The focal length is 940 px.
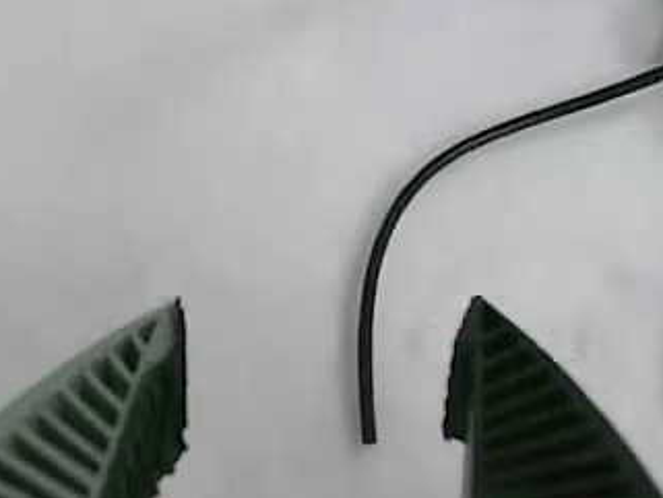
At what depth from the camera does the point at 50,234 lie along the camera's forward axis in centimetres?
19.8

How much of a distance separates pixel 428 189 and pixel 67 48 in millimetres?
87

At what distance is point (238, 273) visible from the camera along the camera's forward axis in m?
0.200

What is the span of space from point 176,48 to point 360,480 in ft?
0.329

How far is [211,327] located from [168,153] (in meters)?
0.039

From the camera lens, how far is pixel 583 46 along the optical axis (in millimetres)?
215

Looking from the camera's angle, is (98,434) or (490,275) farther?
(490,275)

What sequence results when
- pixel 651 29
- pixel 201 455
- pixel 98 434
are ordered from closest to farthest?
pixel 98 434 < pixel 201 455 < pixel 651 29

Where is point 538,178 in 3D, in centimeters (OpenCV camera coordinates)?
(4.4, -1.5, 20.8)

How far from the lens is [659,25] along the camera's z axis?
0.218 metres

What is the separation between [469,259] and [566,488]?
0.104m

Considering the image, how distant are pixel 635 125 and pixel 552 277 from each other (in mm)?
39

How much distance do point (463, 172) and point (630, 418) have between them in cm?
5.8

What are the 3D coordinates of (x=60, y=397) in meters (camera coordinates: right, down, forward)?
(-0.031, 0.017, 0.107)

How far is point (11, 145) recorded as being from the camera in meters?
0.201

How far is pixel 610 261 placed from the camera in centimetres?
20.4

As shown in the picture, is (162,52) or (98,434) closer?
(98,434)

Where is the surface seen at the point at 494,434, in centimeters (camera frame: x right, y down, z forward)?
(1.8, 2.0, 11.0)

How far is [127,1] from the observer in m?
0.210

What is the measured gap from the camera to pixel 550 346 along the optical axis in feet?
0.660

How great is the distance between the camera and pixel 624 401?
20.0 centimetres

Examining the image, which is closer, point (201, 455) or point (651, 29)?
point (201, 455)

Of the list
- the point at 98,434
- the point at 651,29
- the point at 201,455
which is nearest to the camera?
the point at 98,434
